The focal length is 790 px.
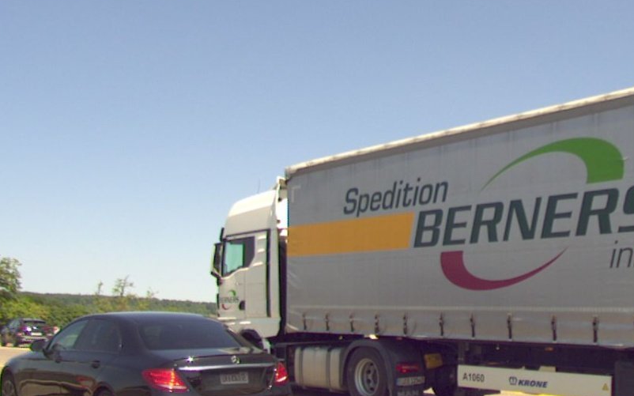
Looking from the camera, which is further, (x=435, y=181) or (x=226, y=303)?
(x=226, y=303)

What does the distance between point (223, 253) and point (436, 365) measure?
221 inches

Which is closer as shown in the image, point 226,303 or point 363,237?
point 363,237

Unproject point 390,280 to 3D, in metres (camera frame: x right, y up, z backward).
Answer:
(1.09, -1.19, -11.72)

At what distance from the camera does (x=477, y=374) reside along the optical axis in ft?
39.2

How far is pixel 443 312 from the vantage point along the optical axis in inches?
425

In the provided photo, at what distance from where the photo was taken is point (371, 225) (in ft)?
40.0

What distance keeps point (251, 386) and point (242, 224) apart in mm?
7568

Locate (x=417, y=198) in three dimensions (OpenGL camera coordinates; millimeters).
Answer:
(1458, 11, -11469)

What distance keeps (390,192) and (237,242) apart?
15.3ft

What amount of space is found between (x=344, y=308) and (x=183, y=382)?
514 centimetres

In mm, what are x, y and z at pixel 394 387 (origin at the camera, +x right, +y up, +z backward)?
(1167, -2812, -11826)

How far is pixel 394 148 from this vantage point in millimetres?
11952

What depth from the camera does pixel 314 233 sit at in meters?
13.4

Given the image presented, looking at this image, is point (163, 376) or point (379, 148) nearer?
point (163, 376)

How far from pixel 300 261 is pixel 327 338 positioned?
5.35ft

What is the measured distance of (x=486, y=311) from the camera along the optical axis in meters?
10.1

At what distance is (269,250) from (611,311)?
7395 millimetres

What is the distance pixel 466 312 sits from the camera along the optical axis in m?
10.4

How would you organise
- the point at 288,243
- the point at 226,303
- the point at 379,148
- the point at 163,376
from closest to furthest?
the point at 163,376 < the point at 379,148 < the point at 288,243 < the point at 226,303

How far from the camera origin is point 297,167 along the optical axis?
44.9 ft

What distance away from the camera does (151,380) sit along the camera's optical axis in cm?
766

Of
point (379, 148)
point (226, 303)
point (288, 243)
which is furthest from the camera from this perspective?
point (226, 303)
